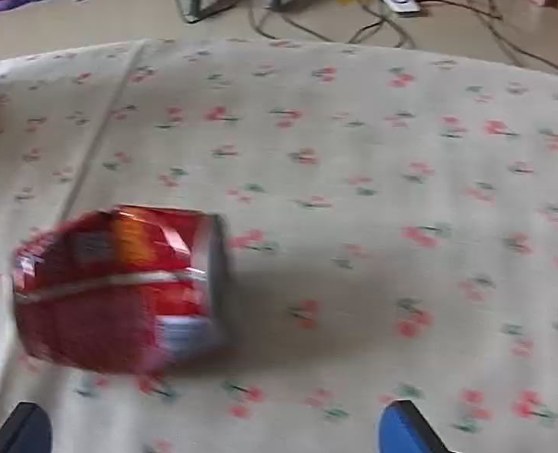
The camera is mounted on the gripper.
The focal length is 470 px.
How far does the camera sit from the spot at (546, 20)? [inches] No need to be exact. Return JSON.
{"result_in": 35}
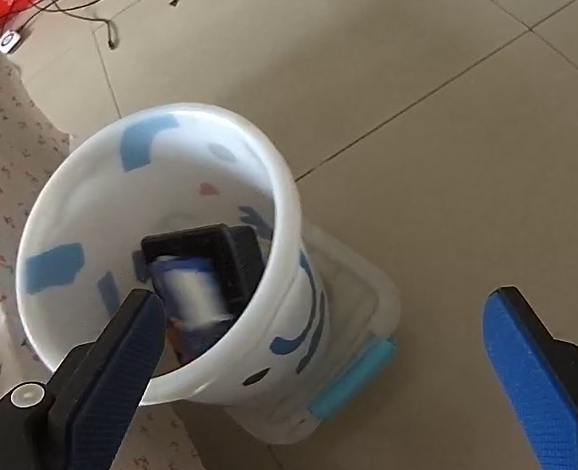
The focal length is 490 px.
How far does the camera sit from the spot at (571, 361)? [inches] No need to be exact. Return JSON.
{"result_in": 3}
